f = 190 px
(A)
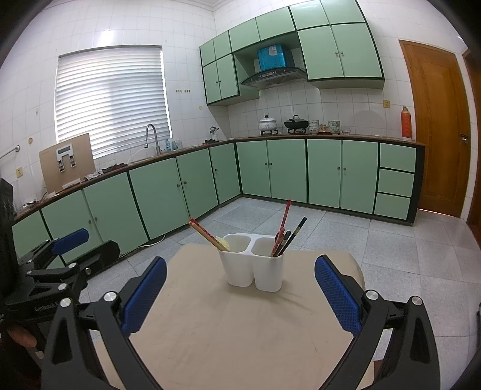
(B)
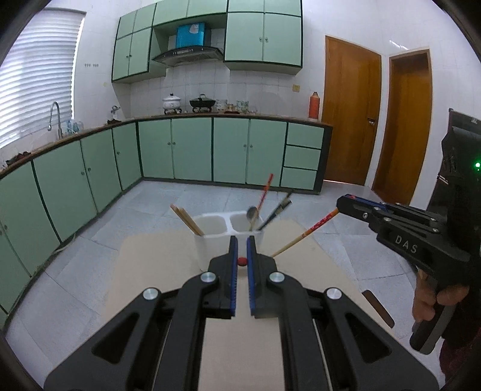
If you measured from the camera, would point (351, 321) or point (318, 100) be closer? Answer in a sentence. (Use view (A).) The closer one is point (351, 321).
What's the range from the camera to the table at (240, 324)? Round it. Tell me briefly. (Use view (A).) Looks like 33 centimetres.
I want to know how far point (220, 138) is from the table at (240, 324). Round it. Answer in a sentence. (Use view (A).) It comes to 280 centimetres.
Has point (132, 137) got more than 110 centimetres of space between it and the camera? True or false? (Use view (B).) True.
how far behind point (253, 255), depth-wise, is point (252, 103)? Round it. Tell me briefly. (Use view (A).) 212 centimetres farther.
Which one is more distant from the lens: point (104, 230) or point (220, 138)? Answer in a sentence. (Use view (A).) Point (220, 138) is deeper.
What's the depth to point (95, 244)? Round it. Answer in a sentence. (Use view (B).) It's about 105 centimetres away.
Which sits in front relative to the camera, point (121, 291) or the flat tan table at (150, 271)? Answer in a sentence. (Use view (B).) That's point (121, 291).
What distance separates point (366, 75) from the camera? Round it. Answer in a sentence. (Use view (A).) Its depth is about 106 centimetres.
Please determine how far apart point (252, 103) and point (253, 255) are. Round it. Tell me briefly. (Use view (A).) Straight line: 268 centimetres.
